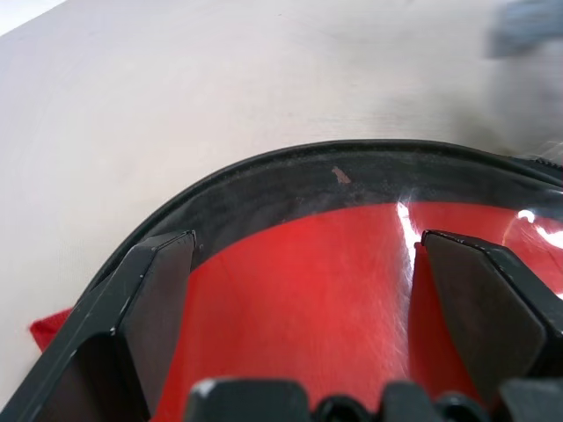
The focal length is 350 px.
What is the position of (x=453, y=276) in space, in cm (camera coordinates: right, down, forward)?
(4.2, 1.6, 8.5)

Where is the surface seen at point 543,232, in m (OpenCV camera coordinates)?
(0.081, 0.006, 0.106)

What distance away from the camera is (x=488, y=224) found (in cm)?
11.0

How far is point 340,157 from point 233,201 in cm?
4.3

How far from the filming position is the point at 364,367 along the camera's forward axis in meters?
0.091

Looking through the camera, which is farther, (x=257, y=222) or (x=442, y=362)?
(x=257, y=222)

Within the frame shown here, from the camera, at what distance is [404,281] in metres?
0.101

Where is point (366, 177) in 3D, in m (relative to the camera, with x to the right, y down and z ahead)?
(0.030, -0.013, 0.123)

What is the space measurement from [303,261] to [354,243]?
0.018m

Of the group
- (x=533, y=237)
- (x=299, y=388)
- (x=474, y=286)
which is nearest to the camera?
(x=299, y=388)

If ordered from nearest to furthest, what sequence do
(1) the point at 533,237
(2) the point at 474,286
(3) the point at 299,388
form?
(3) the point at 299,388 < (2) the point at 474,286 < (1) the point at 533,237

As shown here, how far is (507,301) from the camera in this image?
0.067 metres

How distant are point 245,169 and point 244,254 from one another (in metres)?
0.035

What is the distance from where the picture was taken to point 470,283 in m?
0.078

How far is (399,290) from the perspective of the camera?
10.0cm

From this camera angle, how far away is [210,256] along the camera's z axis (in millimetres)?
119

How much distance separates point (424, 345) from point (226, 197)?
0.257 ft

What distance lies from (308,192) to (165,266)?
0.063m

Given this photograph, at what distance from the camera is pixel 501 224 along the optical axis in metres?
0.110

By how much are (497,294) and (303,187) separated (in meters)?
0.072

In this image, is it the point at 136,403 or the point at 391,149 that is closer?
the point at 136,403

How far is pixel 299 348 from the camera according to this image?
96 mm

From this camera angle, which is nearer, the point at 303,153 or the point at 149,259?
the point at 149,259
